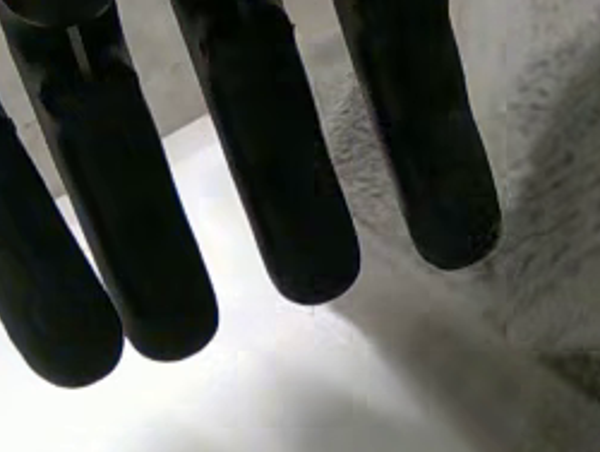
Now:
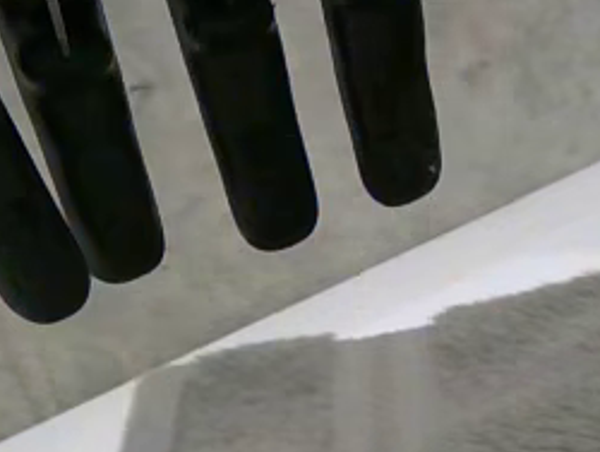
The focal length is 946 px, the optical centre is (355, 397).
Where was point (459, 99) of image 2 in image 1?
out of view
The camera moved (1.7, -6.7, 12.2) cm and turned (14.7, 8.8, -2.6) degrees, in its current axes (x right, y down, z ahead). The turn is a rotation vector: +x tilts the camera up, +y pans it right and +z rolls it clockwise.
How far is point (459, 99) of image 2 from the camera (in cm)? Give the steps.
Match in image 1: out of view, so can't triangulate
Depth ~ 74.7 cm
